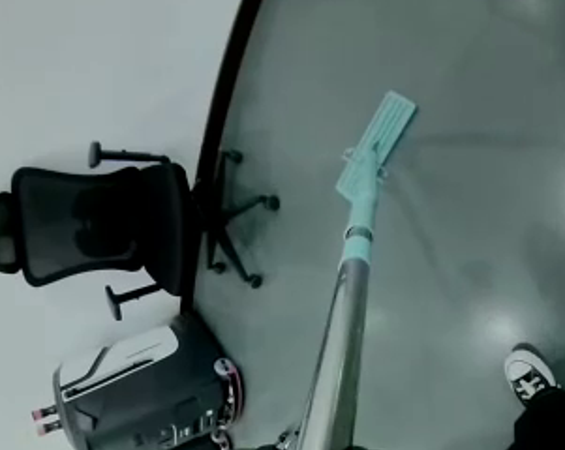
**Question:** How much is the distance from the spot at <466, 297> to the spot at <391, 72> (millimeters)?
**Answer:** 722

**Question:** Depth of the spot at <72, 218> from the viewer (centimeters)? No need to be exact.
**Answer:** 120

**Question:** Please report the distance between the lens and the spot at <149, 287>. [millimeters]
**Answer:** 1243

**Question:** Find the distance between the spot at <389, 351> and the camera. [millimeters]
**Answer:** 830

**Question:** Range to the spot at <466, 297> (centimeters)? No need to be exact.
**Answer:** 66

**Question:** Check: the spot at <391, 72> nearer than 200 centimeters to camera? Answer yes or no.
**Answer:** Yes

